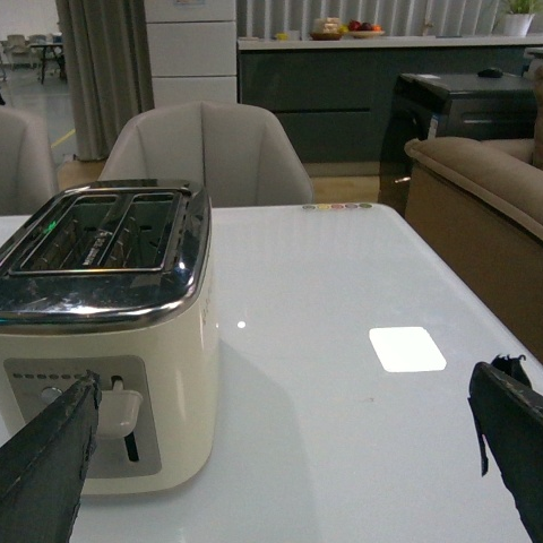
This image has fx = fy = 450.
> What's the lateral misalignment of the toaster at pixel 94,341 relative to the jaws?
left by 84 millimeters
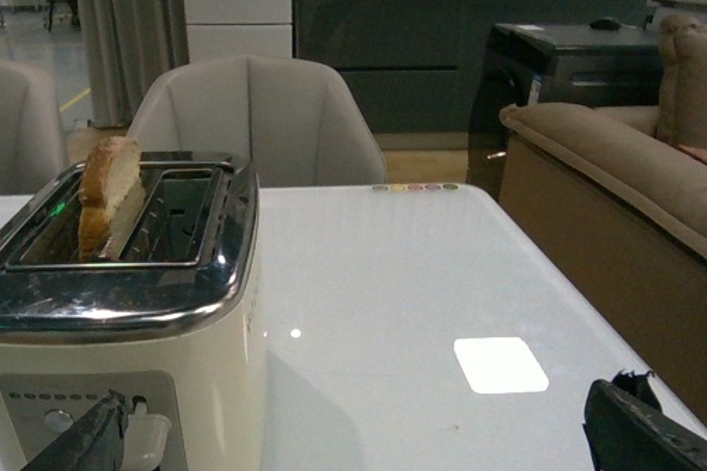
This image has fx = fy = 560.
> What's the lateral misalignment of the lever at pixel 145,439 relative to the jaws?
left by 72 millimeters
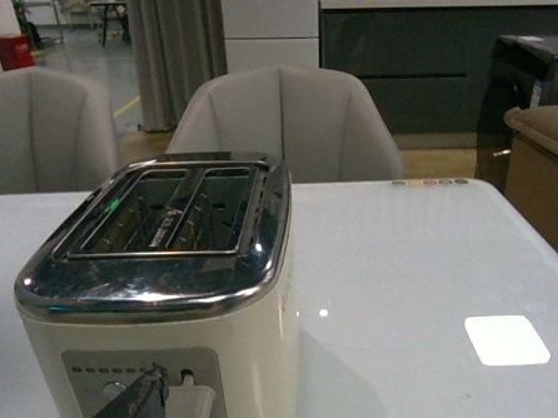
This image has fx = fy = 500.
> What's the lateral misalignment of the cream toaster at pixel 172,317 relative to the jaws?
left by 77 millimeters
